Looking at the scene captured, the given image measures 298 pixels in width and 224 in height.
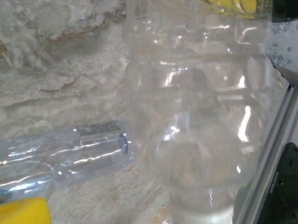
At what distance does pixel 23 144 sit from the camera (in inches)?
10.72

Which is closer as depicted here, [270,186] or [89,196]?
[89,196]

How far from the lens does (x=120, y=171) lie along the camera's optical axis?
0.304m

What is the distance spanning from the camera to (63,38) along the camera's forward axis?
33.8 cm

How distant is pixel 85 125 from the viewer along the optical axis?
30.5 centimetres

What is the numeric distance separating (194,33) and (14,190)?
23.7cm

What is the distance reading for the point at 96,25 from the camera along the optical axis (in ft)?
1.205

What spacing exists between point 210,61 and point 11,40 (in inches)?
11.14

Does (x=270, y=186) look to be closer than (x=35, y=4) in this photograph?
No

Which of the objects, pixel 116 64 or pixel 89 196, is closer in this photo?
pixel 89 196

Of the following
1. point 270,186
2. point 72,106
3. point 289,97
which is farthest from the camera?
point 289,97

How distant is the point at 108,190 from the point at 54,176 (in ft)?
0.190

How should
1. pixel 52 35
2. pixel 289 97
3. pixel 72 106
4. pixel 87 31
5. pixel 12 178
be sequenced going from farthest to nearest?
1. pixel 289 97
2. pixel 87 31
3. pixel 52 35
4. pixel 72 106
5. pixel 12 178

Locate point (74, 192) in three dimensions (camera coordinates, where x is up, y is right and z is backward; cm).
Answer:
(-8.4, -7.7, -27.5)

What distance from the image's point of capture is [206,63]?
9.7 cm

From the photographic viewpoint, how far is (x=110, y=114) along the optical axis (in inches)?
12.85

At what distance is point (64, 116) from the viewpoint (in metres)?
0.301

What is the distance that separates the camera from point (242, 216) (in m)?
0.358

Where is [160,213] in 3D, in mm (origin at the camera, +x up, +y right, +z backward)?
(-120, 14, -306)

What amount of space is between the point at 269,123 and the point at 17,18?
0.426m

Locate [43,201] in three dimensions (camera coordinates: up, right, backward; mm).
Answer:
(-32, -37, -95)

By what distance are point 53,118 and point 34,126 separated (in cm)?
2.0
